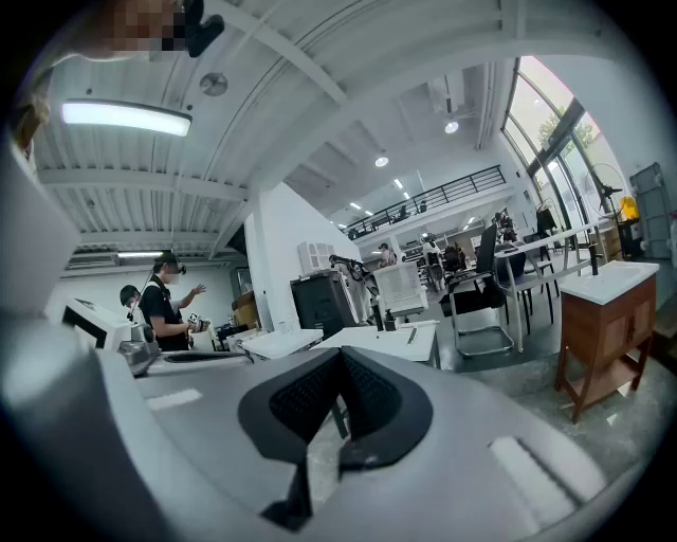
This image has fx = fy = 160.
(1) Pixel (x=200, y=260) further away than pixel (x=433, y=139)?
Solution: nope
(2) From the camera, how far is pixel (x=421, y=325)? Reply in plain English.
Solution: Roughly 0.84 meters from the viewpoint.
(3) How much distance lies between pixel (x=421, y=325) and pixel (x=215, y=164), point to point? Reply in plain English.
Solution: Close to 2.63 meters.
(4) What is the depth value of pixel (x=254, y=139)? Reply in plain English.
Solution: Looks like 1.34 meters.
